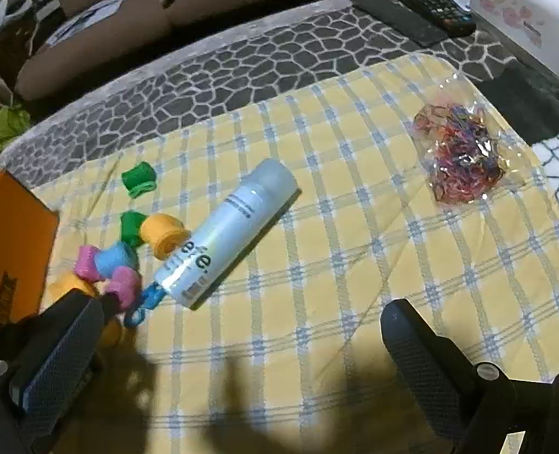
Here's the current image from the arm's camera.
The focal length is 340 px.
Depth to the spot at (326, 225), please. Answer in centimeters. 24.0
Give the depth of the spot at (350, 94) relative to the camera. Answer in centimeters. 30.4
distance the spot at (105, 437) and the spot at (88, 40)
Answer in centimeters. 102.0
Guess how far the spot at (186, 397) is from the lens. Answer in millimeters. 197
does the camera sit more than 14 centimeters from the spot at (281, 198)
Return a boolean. true
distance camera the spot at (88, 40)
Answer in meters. 0.777
